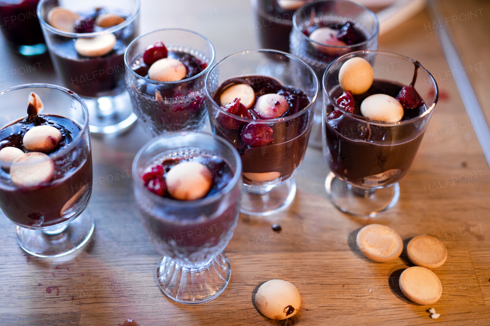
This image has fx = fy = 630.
Ranking the spot at pixel (237, 256) and the spot at pixel (197, 215) by depth, the farther comes out as the spot at pixel (237, 256).
The dessert glass near (190, 220) sits 39 cm from the camera.
Looking through the camera, the round vanilla biscuit near (188, 181) is about 40 cm away.
